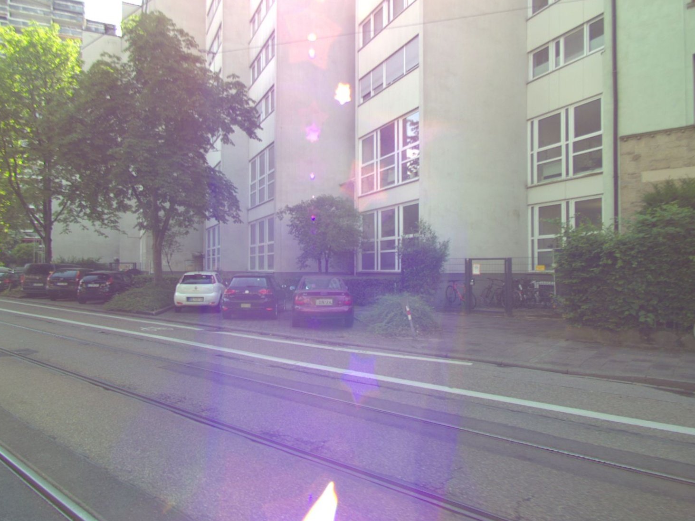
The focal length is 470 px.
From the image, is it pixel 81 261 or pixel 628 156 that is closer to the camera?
pixel 628 156

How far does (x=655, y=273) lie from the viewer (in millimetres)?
9270

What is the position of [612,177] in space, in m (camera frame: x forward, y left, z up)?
(15.15, -8.03, 2.47)

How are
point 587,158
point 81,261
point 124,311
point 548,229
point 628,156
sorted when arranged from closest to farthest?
point 628,156 < point 124,311 < point 548,229 < point 587,158 < point 81,261

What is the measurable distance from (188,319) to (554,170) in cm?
1601

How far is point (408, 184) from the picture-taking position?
65.9 ft

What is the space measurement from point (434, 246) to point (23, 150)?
2821 centimetres

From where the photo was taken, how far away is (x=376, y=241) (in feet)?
74.2

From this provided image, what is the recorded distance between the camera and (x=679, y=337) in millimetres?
9099

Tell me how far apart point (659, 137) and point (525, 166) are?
7.23 metres

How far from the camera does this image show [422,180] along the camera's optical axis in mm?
19210

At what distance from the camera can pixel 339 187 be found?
83.4ft

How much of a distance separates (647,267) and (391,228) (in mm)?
15896

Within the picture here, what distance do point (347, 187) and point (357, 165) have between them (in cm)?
188

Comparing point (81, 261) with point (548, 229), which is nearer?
point (548, 229)

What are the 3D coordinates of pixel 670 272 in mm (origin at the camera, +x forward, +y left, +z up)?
(9210, -5887, -205)

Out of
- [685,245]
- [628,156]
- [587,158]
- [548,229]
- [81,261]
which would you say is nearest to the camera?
[685,245]

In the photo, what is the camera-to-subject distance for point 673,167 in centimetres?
1427

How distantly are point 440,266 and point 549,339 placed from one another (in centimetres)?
719

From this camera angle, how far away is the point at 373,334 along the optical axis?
11.5 meters

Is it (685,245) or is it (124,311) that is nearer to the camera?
(685,245)

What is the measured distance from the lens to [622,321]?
31.7 feet

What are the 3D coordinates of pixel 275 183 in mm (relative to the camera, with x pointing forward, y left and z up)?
(23814, 3665, 3800)
